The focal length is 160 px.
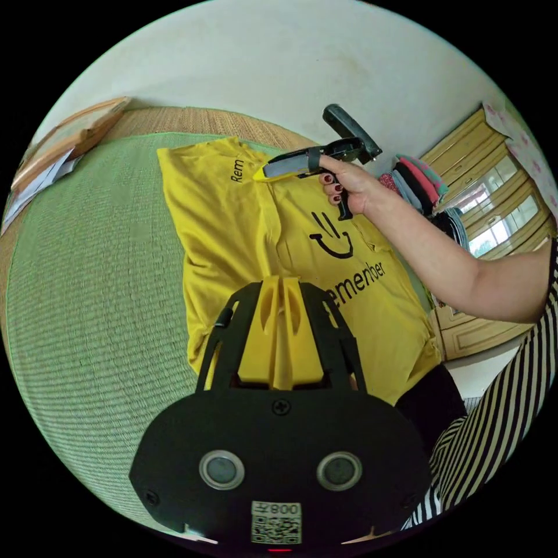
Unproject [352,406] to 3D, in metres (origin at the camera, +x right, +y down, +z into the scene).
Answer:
(0.025, 0.043, 0.045)

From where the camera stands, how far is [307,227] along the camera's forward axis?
266mm

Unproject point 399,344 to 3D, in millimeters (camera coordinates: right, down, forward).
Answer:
(239, 125, 272)

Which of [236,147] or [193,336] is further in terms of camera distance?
[236,147]

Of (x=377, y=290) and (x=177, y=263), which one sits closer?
(x=177, y=263)

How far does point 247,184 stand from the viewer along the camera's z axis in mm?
240

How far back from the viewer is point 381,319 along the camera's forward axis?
0.268 m

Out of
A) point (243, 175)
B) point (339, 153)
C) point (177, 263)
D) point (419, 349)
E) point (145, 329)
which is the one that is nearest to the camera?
point (145, 329)

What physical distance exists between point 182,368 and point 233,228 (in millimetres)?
164

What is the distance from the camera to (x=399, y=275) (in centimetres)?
38.5

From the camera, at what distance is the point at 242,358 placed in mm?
67

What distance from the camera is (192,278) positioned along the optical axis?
0.463 feet

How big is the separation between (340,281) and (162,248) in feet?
0.812

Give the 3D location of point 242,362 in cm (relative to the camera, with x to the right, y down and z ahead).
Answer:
(-1.8, 3.5, 6.6)

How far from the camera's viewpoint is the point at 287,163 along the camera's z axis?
0.210m

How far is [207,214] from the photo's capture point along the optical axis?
17.5 cm

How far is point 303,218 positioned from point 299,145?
0.458 m

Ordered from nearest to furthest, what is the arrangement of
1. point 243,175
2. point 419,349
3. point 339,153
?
1. point 339,153
2. point 243,175
3. point 419,349

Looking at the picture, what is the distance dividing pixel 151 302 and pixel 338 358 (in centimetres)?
16.1

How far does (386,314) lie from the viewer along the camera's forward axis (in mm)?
283

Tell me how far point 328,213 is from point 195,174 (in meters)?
0.266

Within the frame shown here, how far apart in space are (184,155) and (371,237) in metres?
0.457
